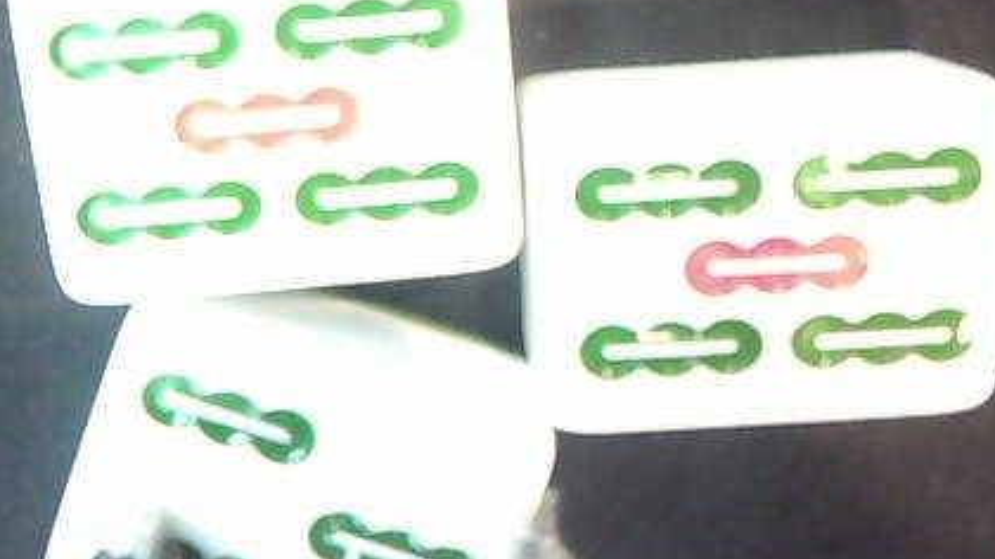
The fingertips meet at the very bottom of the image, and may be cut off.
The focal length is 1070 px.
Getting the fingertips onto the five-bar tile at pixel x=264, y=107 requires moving 7 mm left, 32 mm up and 24 mm forward.
